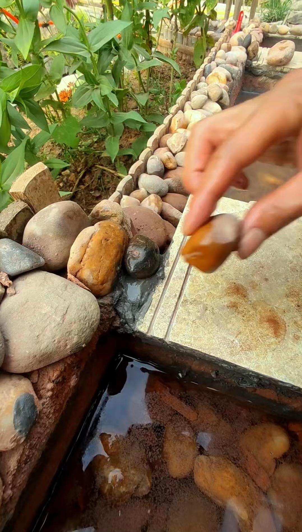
> Tell me if the gray stone seen at column 55, row 232 would slide into a 10 centimetres opening without touching the sides.
Options: Yes | No
Yes
> Find the true width of the brown stone in hand seen at column 212, row 243.
Options: 3.1 centimetres | 0.8 centimetres | 1.5 centimetres | 6.3 centimetres
3.1 centimetres
> I'd like to know the width of the river rock seen at column 98, row 256.
Options: 0.6 centimetres | 1.2 centimetres | 2.5 centimetres | 5.3 centimetres
5.3 centimetres
> hey which is further back, the brown stone in hand seen at column 212, row 243 or the gray stone seen at column 55, row 232
Options: the gray stone | the brown stone in hand
the gray stone
